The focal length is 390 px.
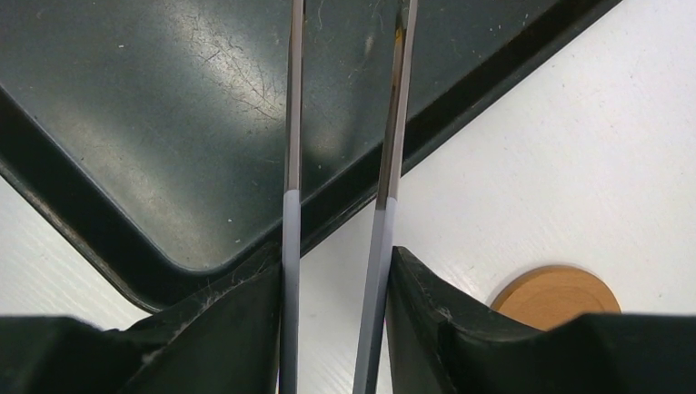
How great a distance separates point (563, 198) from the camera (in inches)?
8.81

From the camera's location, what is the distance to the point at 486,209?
8.54 inches

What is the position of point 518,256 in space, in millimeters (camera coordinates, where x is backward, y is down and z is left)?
(-224, 34, -97)

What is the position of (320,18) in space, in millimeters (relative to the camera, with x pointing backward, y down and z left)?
(-187, -85, 13)

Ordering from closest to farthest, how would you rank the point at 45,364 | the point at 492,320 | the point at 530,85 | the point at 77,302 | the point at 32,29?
the point at 45,364 < the point at 492,320 < the point at 32,29 < the point at 77,302 < the point at 530,85

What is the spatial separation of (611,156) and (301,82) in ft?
0.589

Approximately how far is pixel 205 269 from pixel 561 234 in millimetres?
198

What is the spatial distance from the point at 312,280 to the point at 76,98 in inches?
5.54

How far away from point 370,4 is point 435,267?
0.461 ft

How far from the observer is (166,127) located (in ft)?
0.602

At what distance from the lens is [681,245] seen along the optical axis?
0.241 m

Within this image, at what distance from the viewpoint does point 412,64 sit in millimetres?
198

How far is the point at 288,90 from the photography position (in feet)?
0.621

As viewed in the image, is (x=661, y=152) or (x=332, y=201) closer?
(x=332, y=201)

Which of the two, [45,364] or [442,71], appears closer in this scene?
[45,364]

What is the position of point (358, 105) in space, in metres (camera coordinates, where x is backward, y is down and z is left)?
(-0.196, -0.046, -0.005)

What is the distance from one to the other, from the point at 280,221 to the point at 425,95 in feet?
0.321

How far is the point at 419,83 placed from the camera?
20.0 centimetres

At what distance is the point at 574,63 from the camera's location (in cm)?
21.3

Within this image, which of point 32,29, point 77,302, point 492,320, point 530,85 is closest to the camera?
point 492,320

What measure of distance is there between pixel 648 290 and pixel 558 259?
6.8 centimetres

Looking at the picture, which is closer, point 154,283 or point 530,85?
point 154,283

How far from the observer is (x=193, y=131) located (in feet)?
0.610
